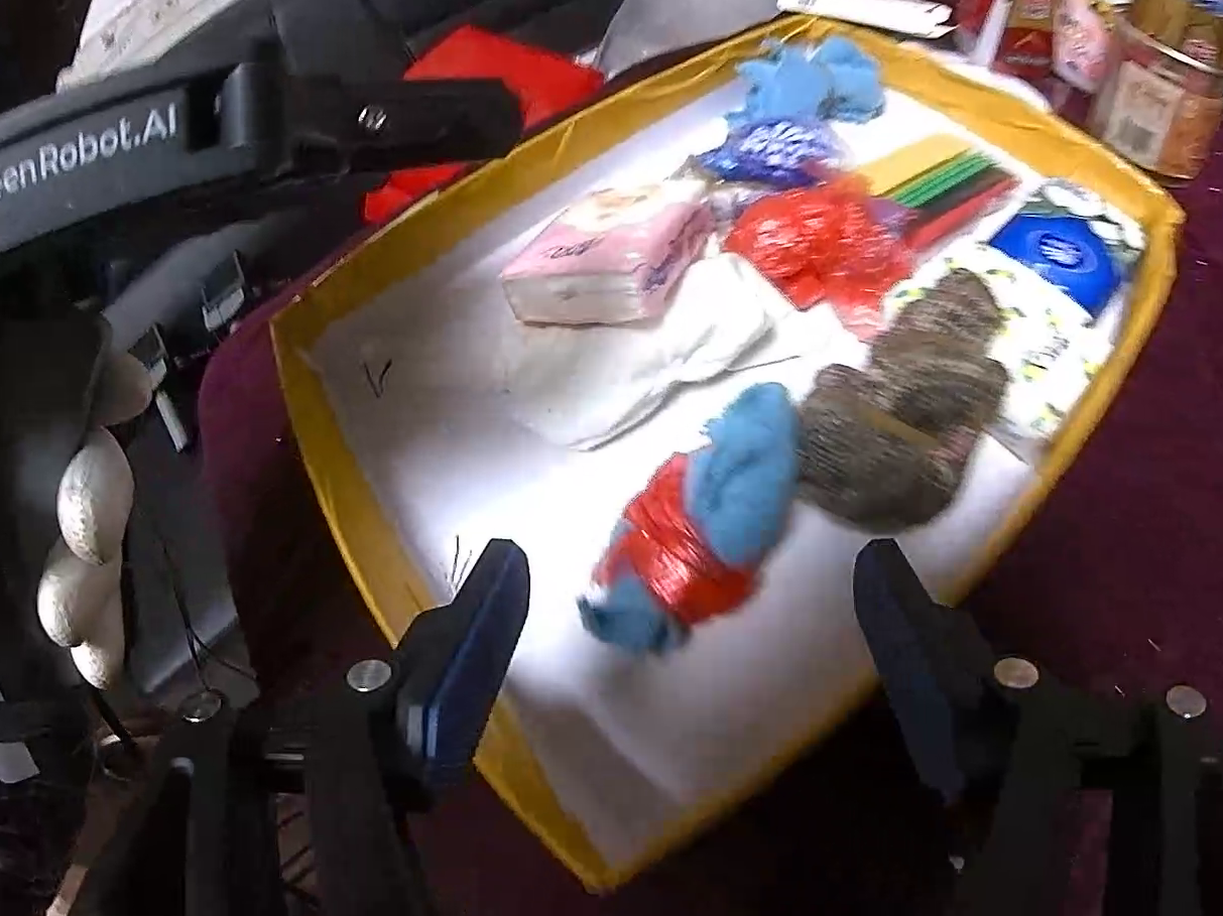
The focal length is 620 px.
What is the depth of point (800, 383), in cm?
21.2
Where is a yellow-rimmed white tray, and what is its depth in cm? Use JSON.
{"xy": [332, 434], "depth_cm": 20.7}
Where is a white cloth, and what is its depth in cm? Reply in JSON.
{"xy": [654, 364], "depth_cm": 20.4}
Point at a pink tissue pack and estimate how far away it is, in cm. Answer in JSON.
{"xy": [605, 257], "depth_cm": 19.7}
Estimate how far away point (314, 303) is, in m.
0.220
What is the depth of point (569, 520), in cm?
19.5
